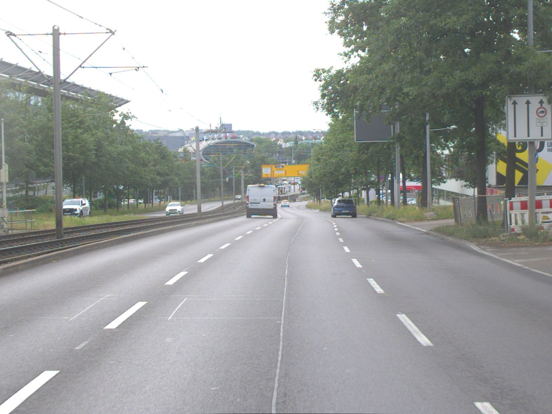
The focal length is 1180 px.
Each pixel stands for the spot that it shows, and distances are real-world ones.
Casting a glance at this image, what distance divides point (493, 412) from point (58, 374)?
3.59 metres

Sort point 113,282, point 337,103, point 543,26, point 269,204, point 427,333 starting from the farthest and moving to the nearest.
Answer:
1. point 269,204
2. point 337,103
3. point 543,26
4. point 113,282
5. point 427,333

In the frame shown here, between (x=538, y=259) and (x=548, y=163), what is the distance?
50.4 metres

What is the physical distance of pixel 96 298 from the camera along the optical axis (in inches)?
634

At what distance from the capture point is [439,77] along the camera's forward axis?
108 feet

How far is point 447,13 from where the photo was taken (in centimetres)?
3467

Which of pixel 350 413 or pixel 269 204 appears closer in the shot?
pixel 350 413

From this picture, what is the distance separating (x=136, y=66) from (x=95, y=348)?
1232 inches

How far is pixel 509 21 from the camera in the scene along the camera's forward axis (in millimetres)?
39375

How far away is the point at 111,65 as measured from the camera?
136 feet

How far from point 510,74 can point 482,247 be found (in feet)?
28.1

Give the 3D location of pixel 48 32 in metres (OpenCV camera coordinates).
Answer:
(-8.00, -6.09, 41.68)

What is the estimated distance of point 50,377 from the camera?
943cm

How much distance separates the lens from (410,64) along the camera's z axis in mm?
36140

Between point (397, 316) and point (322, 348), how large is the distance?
3204 mm

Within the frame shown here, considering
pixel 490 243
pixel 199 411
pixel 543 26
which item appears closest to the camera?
pixel 199 411

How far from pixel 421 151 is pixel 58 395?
6892 centimetres

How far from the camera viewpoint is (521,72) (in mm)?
31655

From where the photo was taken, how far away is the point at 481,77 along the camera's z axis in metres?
32.1

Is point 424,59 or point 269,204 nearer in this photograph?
point 424,59

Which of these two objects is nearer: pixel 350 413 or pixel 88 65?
pixel 350 413

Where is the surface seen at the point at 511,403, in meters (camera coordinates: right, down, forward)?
(1.69, 1.40, 8.49)

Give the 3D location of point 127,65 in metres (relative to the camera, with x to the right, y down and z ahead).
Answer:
(-5.24, -4.94, 41.58)
